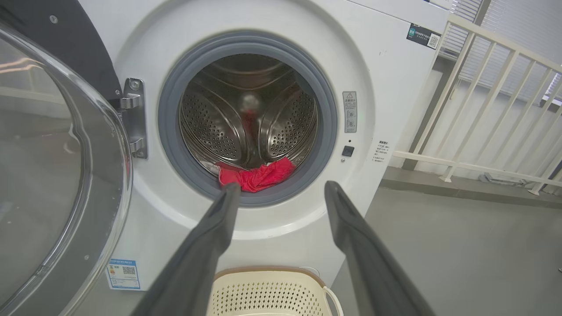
### What's the camera depth reading for pixel <174, 210>? I need it in cm. Just the number.
44.5

### I'm trying to tell which is farther from the camera, pixel <465, 19> or pixel <319, 281>.
pixel <465, 19>

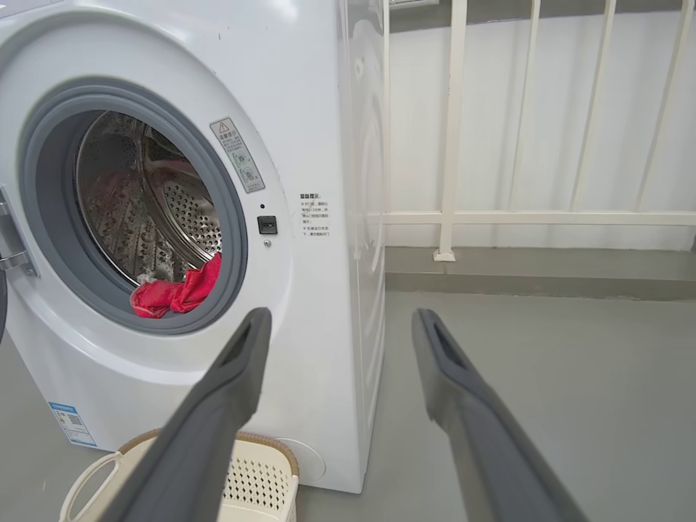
### What's the camera depth reading for pixel <185, 176>? I need it in cm. Just the number.
80.1

### I'm trying to tell which is farther from the camera, pixel <553, 238> or pixel <218, 93>.
pixel <553, 238>

